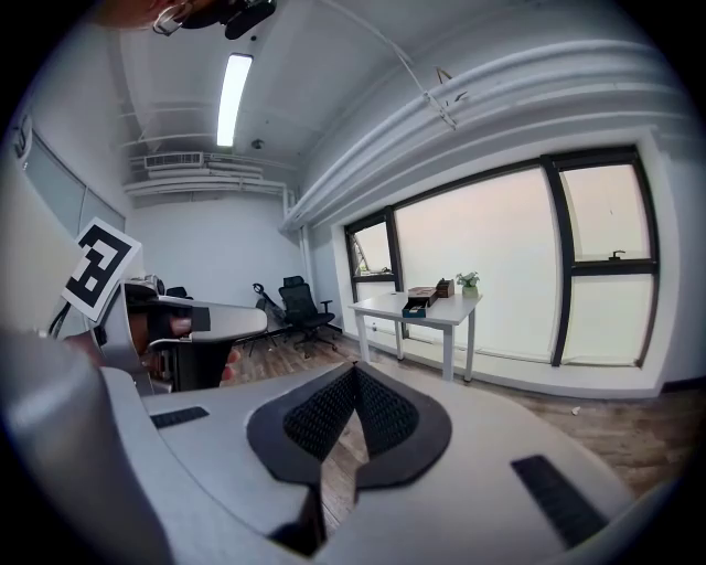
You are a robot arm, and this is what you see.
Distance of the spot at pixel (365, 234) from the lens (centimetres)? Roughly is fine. 251 centimetres
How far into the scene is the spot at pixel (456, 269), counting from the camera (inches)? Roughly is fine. 60 inches
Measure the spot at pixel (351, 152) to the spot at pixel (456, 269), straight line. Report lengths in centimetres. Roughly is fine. 144 centimetres
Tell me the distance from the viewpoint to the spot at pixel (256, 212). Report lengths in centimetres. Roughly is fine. 267 centimetres
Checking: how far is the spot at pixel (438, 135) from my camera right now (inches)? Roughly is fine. 37 inches
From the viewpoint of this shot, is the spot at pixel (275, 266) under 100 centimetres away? Nope
